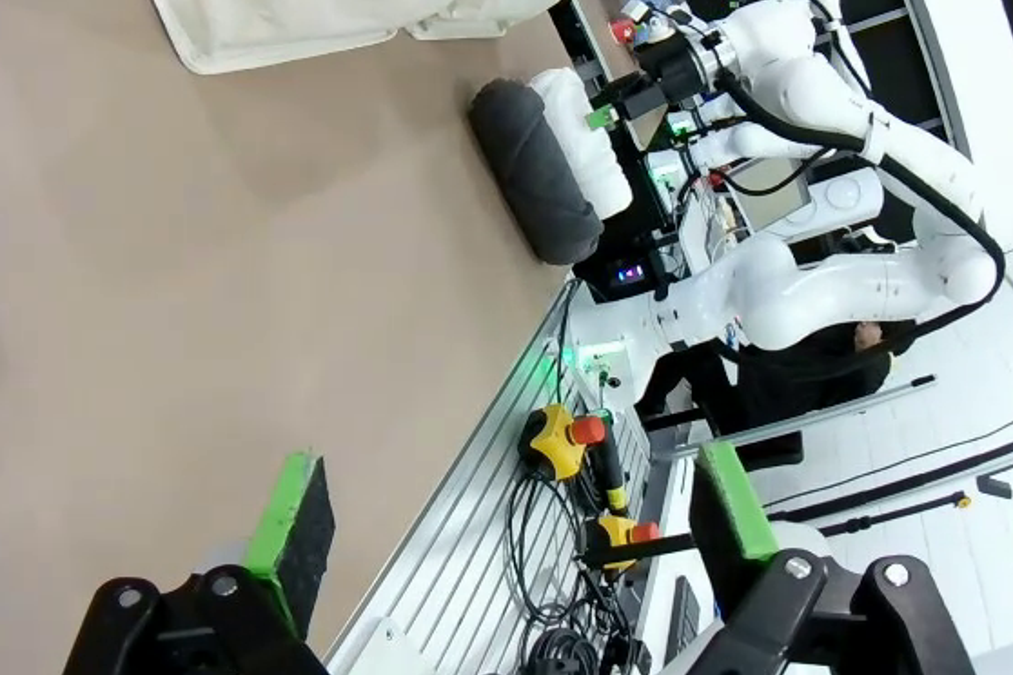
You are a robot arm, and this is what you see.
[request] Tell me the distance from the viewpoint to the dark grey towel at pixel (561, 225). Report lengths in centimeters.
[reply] 69.3 cm, roughly.
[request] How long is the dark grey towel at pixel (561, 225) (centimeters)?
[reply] around 21.1 cm
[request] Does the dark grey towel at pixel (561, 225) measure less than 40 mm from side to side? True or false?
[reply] False
